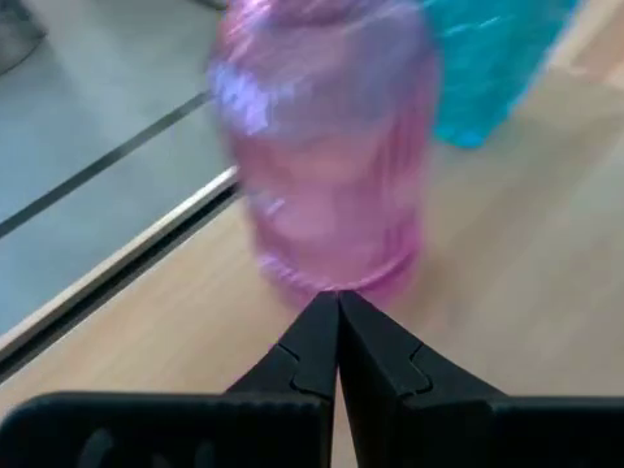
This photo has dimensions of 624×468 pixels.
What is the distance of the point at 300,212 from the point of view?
11.0 centimetres

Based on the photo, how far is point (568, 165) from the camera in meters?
0.193

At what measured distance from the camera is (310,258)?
12.6 centimetres

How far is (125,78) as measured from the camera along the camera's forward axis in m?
2.018

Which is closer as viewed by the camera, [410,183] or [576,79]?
[410,183]

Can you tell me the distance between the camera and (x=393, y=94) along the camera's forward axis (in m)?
0.089

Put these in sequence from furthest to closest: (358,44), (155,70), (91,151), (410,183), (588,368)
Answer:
(155,70) > (91,151) > (588,368) > (410,183) > (358,44)

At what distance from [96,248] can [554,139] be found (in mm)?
1475

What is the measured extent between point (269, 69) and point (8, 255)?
1.711 m

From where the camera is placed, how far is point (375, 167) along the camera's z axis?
9.9 centimetres

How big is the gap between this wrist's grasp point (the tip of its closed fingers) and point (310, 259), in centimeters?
2.3

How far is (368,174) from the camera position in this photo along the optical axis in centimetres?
10.0

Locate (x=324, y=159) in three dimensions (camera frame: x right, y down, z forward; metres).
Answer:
(0.003, -0.017, 0.095)

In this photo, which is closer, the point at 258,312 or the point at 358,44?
the point at 358,44

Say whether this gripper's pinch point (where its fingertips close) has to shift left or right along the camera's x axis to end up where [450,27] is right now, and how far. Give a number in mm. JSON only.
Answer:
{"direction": "right", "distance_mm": 42}

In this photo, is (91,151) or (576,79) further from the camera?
(91,151)

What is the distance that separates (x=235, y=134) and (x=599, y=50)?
336mm

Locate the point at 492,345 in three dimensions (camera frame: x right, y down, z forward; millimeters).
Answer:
(63, 39, 149)

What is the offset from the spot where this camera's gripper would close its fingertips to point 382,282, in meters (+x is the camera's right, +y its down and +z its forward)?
(0.017, -0.003, 0.035)

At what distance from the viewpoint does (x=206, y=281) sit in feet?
0.579

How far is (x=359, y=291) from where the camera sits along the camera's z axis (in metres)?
0.143

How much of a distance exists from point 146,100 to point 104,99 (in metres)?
0.222

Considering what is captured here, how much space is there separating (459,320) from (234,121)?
0.110m

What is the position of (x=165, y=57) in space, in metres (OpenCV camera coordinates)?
(-0.733, -0.882, 2.089)

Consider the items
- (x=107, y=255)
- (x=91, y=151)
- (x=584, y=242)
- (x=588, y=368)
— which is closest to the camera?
(x=588, y=368)

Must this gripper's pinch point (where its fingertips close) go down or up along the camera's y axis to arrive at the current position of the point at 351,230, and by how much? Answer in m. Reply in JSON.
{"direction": "up", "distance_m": 0.021}

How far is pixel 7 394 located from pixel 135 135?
177.2 cm
